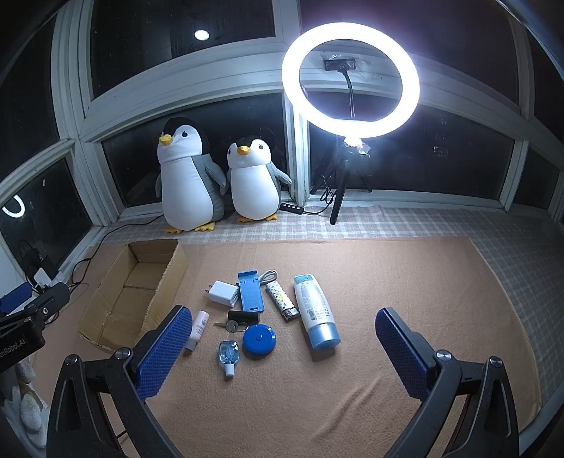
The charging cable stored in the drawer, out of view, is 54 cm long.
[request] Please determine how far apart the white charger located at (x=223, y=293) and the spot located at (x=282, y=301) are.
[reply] 4.0 in.
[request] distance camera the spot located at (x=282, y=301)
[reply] 13.9 in.
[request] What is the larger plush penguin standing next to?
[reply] A smaller plush penguin
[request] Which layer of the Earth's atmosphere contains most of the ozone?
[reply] The stratosphere contains most of the ozone in the Earth's atmosphere.
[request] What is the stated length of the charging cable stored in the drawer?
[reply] The charging cable is stated to be 54 cm long.
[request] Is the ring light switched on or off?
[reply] Switched on
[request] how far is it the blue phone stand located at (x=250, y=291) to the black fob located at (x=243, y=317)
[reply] 2.1 in.
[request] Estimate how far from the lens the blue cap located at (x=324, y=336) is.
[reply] 11.0 in.
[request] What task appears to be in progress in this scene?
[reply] A robot appears to be preparing to sort or pack small items on a table, possibly into a box.
